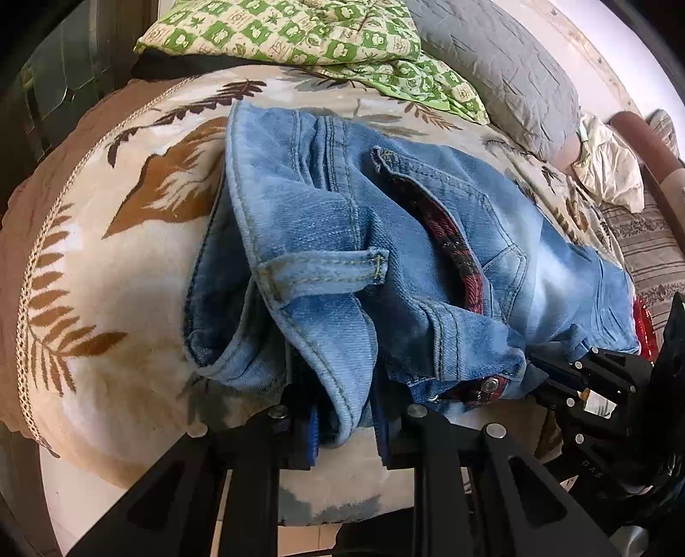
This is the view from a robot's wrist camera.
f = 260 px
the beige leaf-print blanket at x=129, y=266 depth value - 11.9 centimetres
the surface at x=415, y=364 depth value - 10.0 centimetres
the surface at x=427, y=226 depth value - 12.8 centimetres
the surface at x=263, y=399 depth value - 12.0 centimetres
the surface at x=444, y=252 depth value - 12.5 centimetres
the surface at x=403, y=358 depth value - 10.2 centimetres
